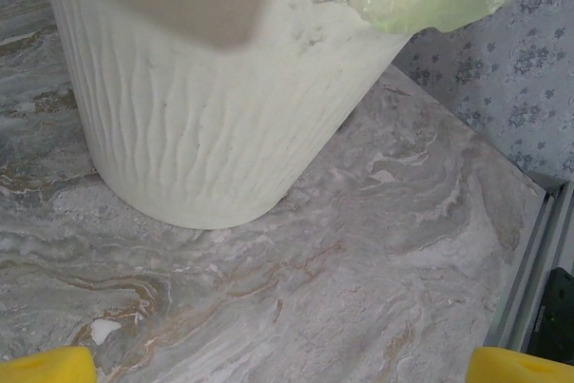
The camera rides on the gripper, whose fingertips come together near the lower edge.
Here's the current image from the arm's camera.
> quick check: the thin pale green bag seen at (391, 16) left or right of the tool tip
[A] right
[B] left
[A]
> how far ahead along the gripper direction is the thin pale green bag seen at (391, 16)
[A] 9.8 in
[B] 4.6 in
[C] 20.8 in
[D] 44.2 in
[B]
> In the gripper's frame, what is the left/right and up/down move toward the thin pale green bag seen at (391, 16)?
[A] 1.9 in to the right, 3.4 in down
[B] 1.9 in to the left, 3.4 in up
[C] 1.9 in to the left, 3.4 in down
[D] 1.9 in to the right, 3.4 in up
[D]
